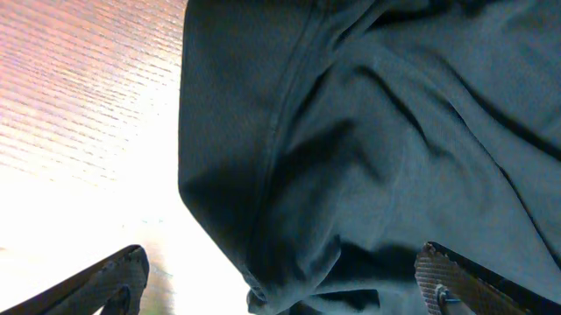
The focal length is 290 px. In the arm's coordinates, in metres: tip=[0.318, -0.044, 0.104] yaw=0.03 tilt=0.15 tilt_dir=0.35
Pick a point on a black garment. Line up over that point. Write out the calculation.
Black garment: pixel (371, 110)
Where the gripper would land: (258, 143)
Gap right in the image ≈ 0.079 m
Gap up in the image ≈ 0.021 m
Image right, in the arm's axes = (cos(yaw), sin(yaw)) = (cos(0.03), sin(0.03)) = (1.000, 0.030)
Image up, in the arm's axes = (-sin(yaw), cos(yaw)) = (-0.030, 1.000)
Move = gap right × image right + gap up × image up = 0.079 × (1.000, 0.030) + 0.021 × (-0.030, 1.000) = (0.078, 0.023) m
New position = tip + move = (0.318, -0.044) + (0.078, 0.023) = (0.396, -0.021) m
Distance to move = √(0.078² + 0.023²) = 0.081 m
Lined up already (within 0.02 m)? 0.081 ≥ 0.02, so no
